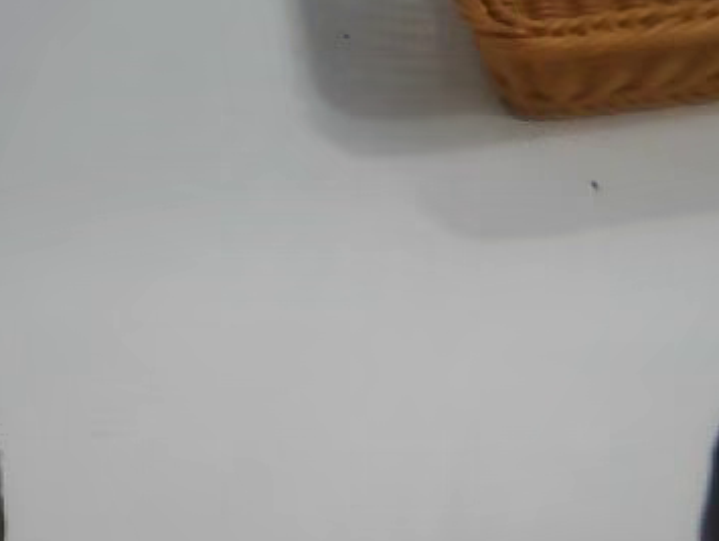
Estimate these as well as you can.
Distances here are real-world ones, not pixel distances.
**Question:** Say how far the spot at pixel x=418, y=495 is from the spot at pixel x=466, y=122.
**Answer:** 17 cm.

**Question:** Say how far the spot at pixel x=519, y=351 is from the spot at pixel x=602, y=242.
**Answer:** 6 cm.

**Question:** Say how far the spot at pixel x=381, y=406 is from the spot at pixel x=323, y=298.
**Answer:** 5 cm.

